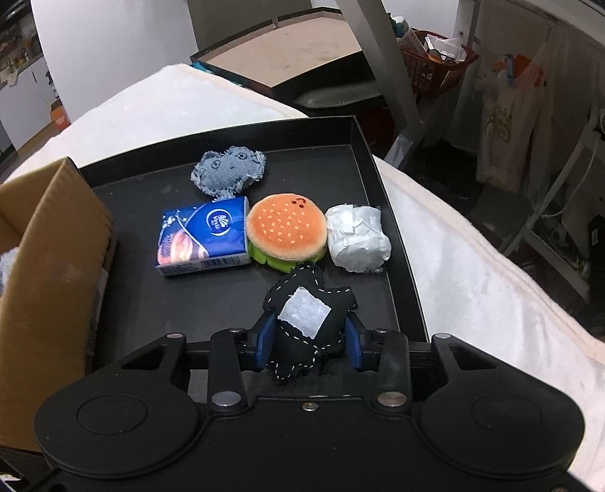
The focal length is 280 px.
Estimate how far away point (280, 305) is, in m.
0.138
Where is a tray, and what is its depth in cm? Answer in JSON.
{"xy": [362, 151], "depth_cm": 23.3}
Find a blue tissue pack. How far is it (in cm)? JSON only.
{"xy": [202, 238], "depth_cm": 18.6}
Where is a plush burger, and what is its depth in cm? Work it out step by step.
Location: (286, 231)
Edges: (247, 235), (327, 229)
Size in the image = sqrt((327 - 247)^2 + (235 - 229)^2) = 80 px
Real size ≈ 5.2 cm
Depth = focal length * real size / size in the image = 280 * 5.2 / 80 = 18.2 cm
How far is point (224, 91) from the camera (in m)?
0.364
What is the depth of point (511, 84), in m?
0.328
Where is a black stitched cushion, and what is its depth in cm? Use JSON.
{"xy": [310, 325], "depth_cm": 13.1}
